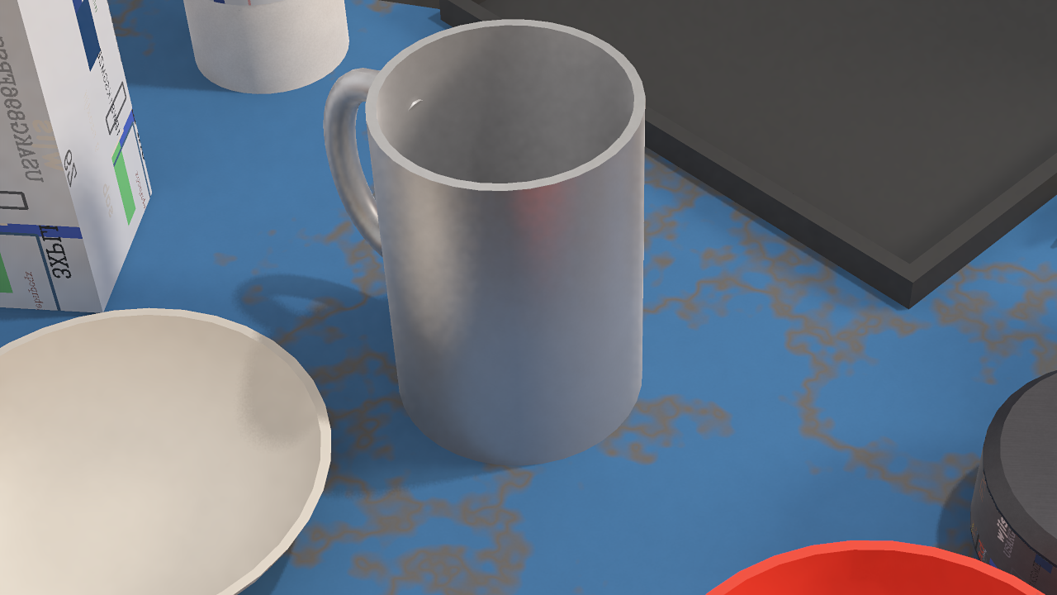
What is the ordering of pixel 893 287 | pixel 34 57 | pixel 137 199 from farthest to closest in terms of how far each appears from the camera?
pixel 137 199 → pixel 893 287 → pixel 34 57

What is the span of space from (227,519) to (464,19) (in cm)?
25.2

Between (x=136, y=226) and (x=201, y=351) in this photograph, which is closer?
(x=201, y=351)

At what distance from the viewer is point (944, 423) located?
0.551 metres

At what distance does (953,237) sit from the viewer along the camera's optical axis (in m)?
0.594

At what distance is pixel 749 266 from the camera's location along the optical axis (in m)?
0.605

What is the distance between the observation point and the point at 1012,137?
2.113 ft

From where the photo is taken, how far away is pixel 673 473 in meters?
0.540

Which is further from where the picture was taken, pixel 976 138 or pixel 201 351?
pixel 976 138

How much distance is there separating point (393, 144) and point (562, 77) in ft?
0.176

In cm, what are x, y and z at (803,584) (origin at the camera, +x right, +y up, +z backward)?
(7.0, -7.3, -46.3)

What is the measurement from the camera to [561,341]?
51.2cm

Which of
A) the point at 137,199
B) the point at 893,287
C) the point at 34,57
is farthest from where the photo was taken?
the point at 137,199

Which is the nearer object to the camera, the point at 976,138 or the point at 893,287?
the point at 893,287

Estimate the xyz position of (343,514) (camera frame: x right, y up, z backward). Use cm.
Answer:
(-5.4, -6.4, -53.4)

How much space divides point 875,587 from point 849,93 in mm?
251

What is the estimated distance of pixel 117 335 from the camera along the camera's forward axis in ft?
1.844

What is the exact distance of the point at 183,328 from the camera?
22.06 inches

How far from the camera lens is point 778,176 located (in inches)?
24.93

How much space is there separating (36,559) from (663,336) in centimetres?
20.5

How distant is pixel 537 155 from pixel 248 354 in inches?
4.23

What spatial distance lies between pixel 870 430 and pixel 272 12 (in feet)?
0.877

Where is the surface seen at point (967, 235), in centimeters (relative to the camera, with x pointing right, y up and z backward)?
(14.4, 2.0, -59.5)
